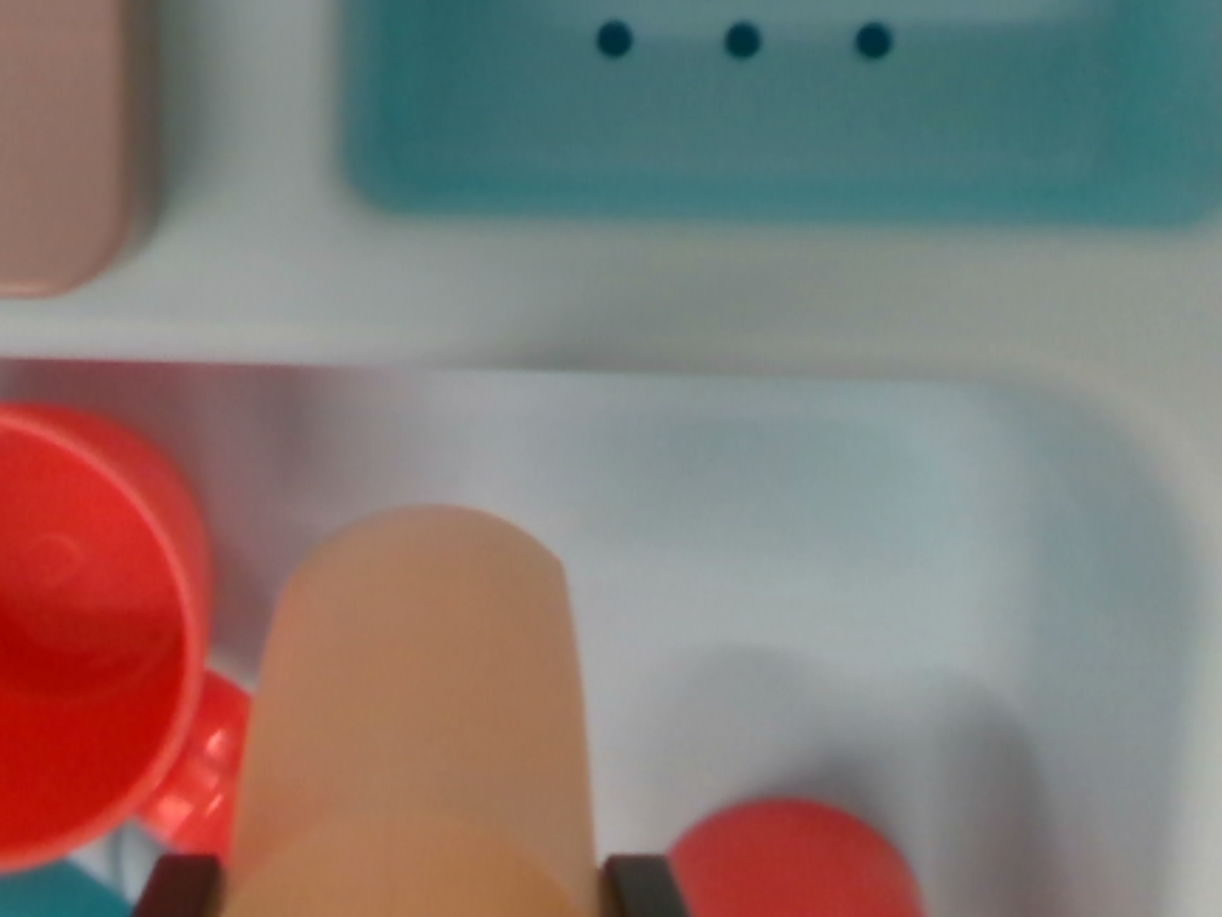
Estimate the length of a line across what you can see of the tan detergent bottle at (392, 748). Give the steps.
Actual size ~ 2.9 cm
Edge pixels: (247, 748), (586, 748)
Size in the image = 586 - 247 = 339 px
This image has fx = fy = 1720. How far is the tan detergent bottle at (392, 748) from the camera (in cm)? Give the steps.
Distance from the camera = focal length * actual size / size in the image = 1720 * 2.9 / 339 = 14.7 cm
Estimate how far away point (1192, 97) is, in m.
0.19
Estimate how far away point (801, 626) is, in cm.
24.6
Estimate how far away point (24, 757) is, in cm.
23.3
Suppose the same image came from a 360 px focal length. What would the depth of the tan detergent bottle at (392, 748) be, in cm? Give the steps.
Distance from the camera = focal length * actual size / size in the image = 360 * 2.9 / 339 = 3.1 cm
